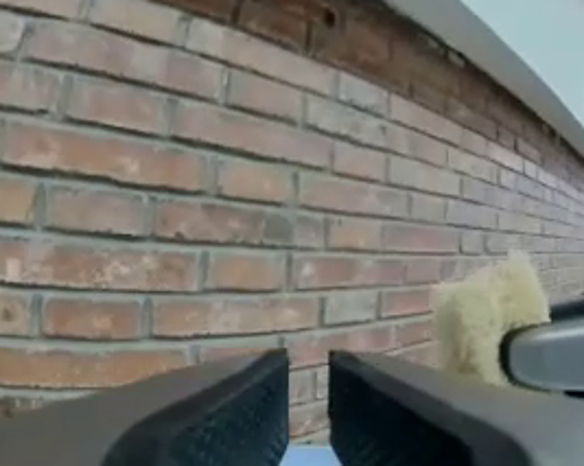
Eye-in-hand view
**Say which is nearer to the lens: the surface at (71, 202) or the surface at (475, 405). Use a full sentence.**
Out of the surface at (71, 202) and the surface at (475, 405), closest to the camera is the surface at (475, 405).

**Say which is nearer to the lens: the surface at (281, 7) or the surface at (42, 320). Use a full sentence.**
Out of the surface at (281, 7) and the surface at (42, 320), closest to the camera is the surface at (42, 320).

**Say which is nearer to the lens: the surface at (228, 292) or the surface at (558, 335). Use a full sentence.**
Out of the surface at (228, 292) and the surface at (558, 335), closest to the camera is the surface at (558, 335).

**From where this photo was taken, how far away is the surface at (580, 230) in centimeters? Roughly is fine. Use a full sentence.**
Measured from the camera, the surface at (580, 230) is 129 centimetres away.

